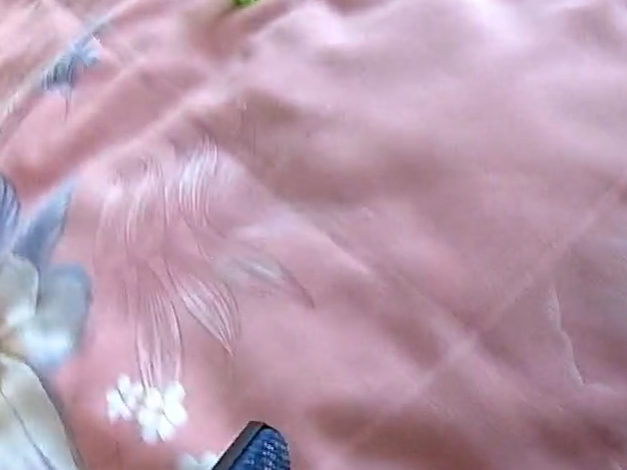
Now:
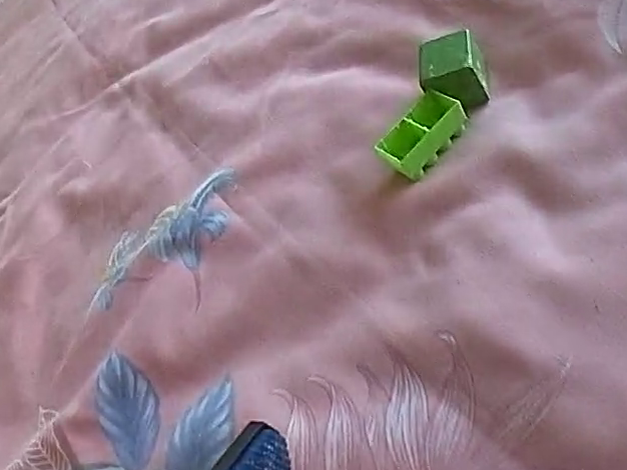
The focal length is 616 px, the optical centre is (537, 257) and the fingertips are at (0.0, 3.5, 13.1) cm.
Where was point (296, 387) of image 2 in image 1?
[123, 166]
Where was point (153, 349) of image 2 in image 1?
[23, 161]
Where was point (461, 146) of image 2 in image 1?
out of view
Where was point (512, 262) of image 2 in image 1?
[303, 46]
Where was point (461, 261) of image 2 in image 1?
[265, 51]
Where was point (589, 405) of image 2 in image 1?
[339, 138]
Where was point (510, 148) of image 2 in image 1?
out of view
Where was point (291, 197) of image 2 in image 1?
[151, 32]
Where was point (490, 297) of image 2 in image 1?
[280, 72]
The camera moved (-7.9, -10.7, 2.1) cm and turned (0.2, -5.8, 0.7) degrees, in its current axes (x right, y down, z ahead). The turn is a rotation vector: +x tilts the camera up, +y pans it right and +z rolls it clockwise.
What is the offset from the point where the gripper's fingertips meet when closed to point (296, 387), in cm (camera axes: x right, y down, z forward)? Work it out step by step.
In image 1: (123, 166)
Lens distortion: too large to triangulate
Estimated depth ≈ 27.0 cm
Right of the camera ≈ -11.3 cm
Down from the camera ≈ 6.1 cm
From the fingertips = (right, down, depth) − fingertips = (-11.3, 6.1, 27.0) − (0.0, 3.5, 13.1) = (-11.3, 2.6, 13.9) cm
Is that point where the fingertips would close? no
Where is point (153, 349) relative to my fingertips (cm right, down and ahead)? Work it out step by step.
In image 1: (23, 161)
Lens distortion: too large to triangulate
Estimated depth ≈ 29.2 cm
Right of the camera ≈ -21.4 cm
Down from the camera ≈ 5.1 cm
From the fingertips = (right, down, depth) − fingertips = (-21.4, 5.1, 29.2) − (0.0, 3.5, 13.1) = (-21.4, 1.6, 16.1) cm
Is that point where the fingertips would close? no
